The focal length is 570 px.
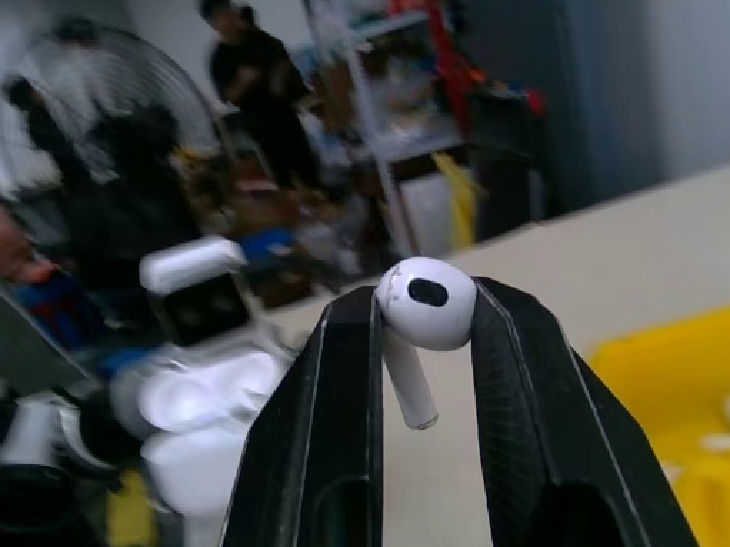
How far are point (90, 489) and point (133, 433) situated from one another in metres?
0.065

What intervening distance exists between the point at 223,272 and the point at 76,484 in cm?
21.8

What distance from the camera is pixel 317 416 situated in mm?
64

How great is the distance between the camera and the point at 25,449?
35.9 cm

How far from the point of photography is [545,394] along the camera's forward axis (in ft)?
0.211

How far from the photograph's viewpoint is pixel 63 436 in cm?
37.0

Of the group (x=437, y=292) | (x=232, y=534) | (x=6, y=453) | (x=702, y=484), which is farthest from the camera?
(x=6, y=453)

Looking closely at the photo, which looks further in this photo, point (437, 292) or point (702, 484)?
point (702, 484)

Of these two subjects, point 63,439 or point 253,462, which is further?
point 63,439

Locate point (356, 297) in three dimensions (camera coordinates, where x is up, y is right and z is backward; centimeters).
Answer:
(-0.4, -0.1, -8.6)

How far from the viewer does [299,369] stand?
0.072m

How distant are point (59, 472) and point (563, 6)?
1.002 meters

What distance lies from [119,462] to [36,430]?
56 mm

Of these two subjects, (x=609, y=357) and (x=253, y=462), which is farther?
(x=609, y=357)

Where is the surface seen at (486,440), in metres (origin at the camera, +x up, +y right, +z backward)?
(-0.023, 0.017, -0.077)

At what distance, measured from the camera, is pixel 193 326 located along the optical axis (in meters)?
0.269

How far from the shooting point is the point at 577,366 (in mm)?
69

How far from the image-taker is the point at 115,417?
1.193ft

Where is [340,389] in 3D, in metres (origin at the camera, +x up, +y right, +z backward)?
(-0.014, -0.003, -0.067)

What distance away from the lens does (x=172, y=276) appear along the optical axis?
0.260 metres

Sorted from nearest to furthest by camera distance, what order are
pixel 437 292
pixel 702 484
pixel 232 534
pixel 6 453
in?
pixel 232 534, pixel 437 292, pixel 702 484, pixel 6 453

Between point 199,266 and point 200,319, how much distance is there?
2.6 centimetres

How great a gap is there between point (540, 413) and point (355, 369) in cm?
2.2
